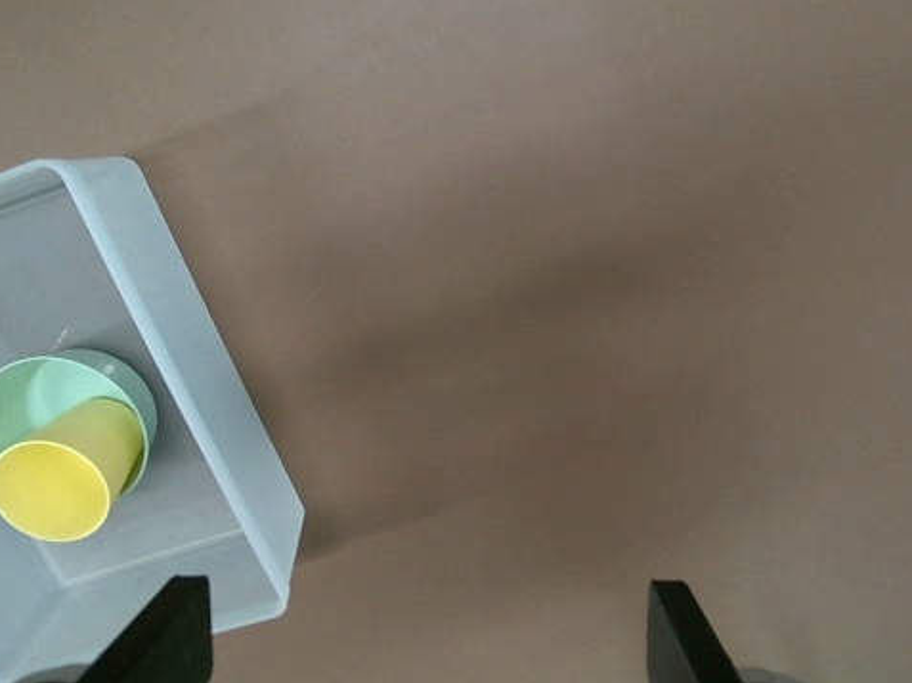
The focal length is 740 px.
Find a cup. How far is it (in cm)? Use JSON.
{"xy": [50, 490], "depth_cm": 47.4}
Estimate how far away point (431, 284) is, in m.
0.525
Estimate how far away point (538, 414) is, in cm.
55.7
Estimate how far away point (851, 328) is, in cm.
53.5
